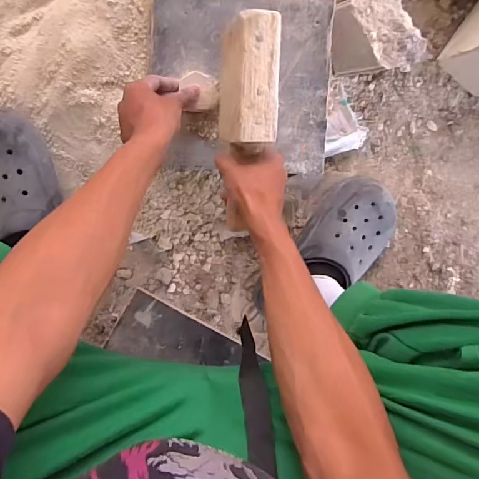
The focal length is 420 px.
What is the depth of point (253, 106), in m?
0.47
